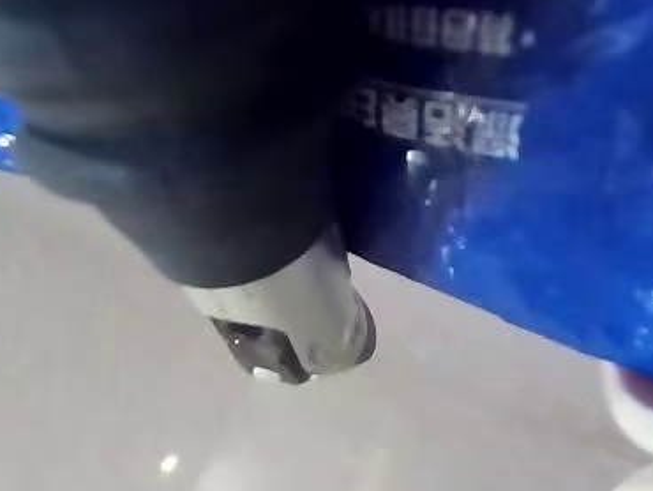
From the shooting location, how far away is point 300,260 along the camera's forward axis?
9.6 cm

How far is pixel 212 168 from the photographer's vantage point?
0.075 metres

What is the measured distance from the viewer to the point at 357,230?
9.6 centimetres

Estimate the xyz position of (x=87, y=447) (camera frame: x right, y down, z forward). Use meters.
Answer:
(-0.333, 0.281, 0.781)

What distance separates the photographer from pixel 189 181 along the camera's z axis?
77mm

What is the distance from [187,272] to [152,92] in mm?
33

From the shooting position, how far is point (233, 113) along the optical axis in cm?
7.3

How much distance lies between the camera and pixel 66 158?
7.8cm

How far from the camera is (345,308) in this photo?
0.355 feet

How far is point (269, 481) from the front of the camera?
0.754 m

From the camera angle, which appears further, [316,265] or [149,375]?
[149,375]

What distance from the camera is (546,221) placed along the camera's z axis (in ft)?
0.209

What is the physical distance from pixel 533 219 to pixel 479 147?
0.039 feet

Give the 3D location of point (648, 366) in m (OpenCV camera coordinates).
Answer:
(0.037, 0.014, 0.060)

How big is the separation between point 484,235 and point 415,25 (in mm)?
31

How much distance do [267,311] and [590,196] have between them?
6.1cm

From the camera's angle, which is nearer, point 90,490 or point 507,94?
point 507,94

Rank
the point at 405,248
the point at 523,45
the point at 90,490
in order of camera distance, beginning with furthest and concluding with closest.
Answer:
the point at 90,490, the point at 405,248, the point at 523,45

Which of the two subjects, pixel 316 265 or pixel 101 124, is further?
pixel 316 265

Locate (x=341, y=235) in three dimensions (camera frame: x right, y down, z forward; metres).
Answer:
(0.003, -0.002, 0.099)

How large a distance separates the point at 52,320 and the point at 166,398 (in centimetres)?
24.2

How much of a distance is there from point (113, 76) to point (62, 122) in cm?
1.2

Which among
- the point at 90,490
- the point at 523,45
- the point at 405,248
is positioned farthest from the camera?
the point at 90,490
